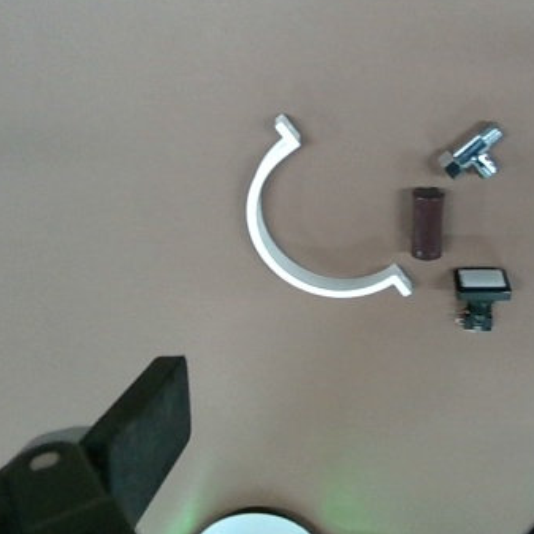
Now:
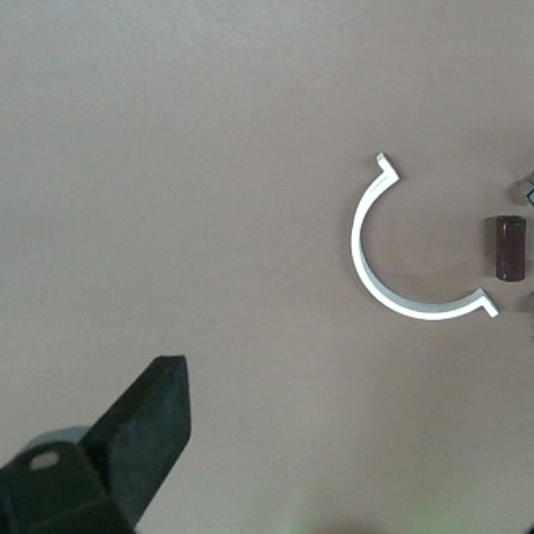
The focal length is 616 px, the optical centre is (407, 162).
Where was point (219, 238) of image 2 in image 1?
[99, 203]
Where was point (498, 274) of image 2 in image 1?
[412, 251]
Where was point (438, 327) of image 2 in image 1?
[346, 305]
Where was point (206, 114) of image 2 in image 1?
[76, 63]
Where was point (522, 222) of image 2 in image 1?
[440, 196]
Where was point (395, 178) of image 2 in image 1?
[297, 143]
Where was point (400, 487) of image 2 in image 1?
[307, 460]
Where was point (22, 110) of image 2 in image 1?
out of view
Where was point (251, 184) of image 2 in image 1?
[133, 144]
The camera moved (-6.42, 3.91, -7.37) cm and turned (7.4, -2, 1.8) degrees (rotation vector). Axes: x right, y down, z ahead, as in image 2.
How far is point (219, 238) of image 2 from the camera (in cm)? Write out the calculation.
Same point in image 1: (99, 203)
Lens distortion: small
Without the rotation = (99, 203) rotated by (-7.4, 2, -1.8) degrees = (123, 292)
Shift in x = 123 − 219 = -96 px
Pixels from centre = 123 − 407 = -284 px
Depth = (focal length × move right − pixels from centre × move ahead) ÷ shift = (616 × (-6.42) − (-284) × (-7.37)) ÷ (-96) = (-3954.72 − 2093.08) ÷ (-96) = -6047.8 ÷ (-96) = 63.0 cm
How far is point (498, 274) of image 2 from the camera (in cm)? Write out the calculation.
Same point in image 1: (412, 251)
Lens distortion: small
Without the rotation = (412, 251) rotated by (-7.4, 2, -1.8) degrees = (438, 334)
Shift in x = 438 − 498 = -60 px
Pixels from centre = 438 − 407 = 31 px
Depth = (focal length × move right − pixels from centre × move ahead) ÷ shift = (616 × (-6.42) − 31 × (-7.37)) ÷ (-60) = (-3954.72 − (-228.47)) ÷ (-60) = -3726.25 ÷ (-60) = 62.1 cm
